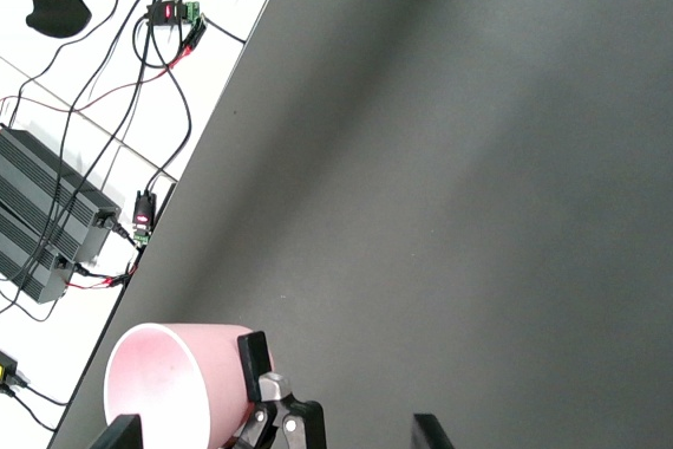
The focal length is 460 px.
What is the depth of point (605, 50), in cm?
53.1
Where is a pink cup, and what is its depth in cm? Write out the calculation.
Location: (172, 373)
Edges: (104, 404), (250, 404)
Span in pixels = 250 - 104 = 146 px
Physical span ≈ 8.0 cm
Depth = focal length · physical span / span in pixels = 460 · 8.0 / 146 = 25.2 cm
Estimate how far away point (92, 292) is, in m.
0.85
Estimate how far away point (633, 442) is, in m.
0.59
